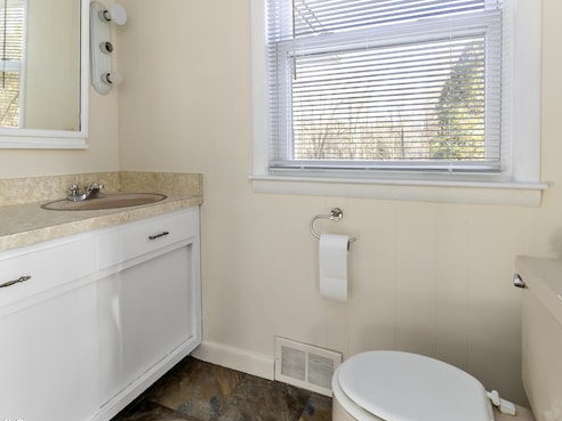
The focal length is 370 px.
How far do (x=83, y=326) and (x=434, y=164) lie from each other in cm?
138

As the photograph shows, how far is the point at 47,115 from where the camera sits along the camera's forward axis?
159cm

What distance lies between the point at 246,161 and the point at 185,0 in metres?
0.85

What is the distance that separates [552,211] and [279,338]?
117 cm

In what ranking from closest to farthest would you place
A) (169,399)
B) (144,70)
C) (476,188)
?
(476,188) < (169,399) < (144,70)

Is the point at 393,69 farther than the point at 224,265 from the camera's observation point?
No

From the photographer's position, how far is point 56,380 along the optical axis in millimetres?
1141

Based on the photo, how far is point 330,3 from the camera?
1507 mm

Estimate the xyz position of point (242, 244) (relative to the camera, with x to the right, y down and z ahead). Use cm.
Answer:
(-18, 16, 174)

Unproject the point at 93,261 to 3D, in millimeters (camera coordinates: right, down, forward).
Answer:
(-636, 173, 1230)

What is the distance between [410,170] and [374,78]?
0.39 m

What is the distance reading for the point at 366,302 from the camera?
1.52m

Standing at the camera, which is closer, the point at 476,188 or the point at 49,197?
the point at 476,188

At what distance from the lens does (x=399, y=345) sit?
4.81ft

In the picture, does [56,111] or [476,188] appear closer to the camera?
[476,188]

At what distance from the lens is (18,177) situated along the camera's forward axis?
5.01 ft

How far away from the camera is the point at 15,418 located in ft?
3.40

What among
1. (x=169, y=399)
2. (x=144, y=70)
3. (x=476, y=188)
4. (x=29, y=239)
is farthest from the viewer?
(x=144, y=70)

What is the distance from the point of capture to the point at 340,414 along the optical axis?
0.96 m

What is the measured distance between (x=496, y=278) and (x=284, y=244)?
0.82m

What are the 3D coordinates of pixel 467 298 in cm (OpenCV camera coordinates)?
(68, 32, 135)

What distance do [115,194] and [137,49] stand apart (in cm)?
77

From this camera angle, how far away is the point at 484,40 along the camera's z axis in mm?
1298
